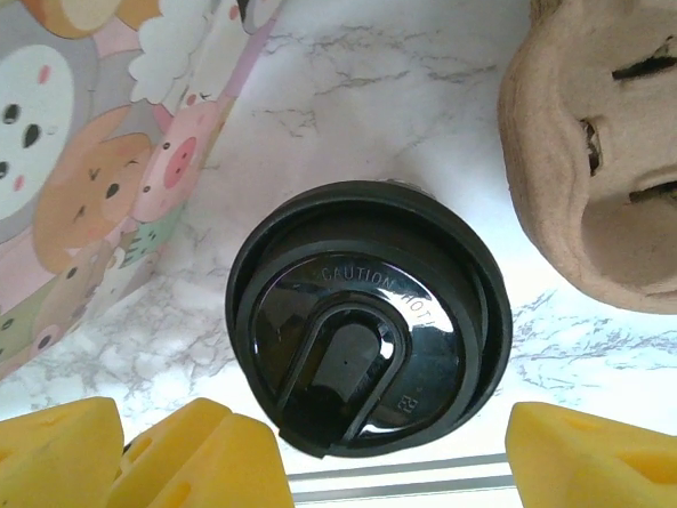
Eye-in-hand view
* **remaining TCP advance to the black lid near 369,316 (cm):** 3.5
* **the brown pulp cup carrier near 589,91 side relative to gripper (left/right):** right
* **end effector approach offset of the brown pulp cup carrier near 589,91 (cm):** 10.5
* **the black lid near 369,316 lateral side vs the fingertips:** right
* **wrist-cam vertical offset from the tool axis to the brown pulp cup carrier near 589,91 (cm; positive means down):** -5.3
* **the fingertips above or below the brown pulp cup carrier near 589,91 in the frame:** below
